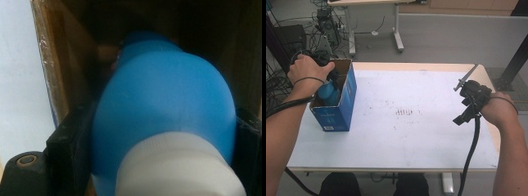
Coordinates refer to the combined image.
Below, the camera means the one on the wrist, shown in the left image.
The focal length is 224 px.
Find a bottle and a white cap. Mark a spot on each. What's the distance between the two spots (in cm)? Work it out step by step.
Bottle: at (163, 107), depth ≈ 7.5 cm
White cap: at (179, 185), depth ≈ 5.2 cm
Gap in the image plane ≈ 1.8 cm
Depth gap = 7.5 - 5.2 = 2.3 cm
Distance = sqrt(gap in the image plane^2 + depth gap^2) = sqrt(1.8^2 + 2.3^2) = 2.9 cm
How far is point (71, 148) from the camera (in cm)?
7.1
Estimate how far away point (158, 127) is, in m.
0.074
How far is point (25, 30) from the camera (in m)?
0.260
